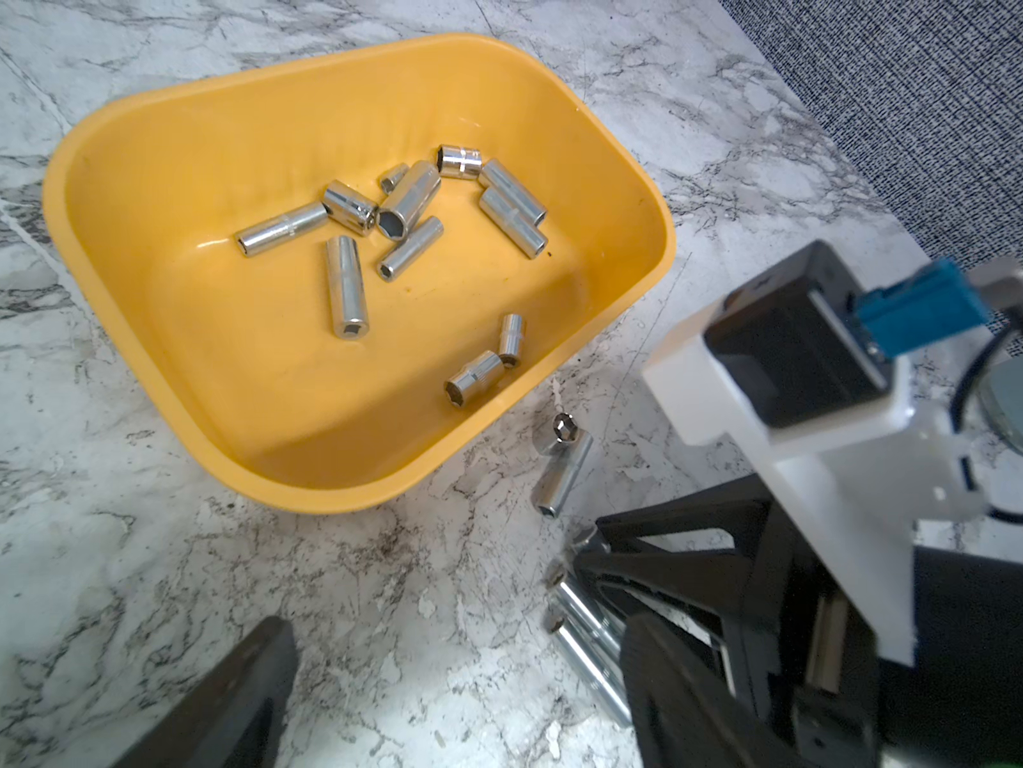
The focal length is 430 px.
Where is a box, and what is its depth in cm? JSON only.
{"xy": [247, 346], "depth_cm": 18.8}
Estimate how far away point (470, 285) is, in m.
0.24
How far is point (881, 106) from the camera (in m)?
0.46
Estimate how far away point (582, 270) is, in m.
0.26
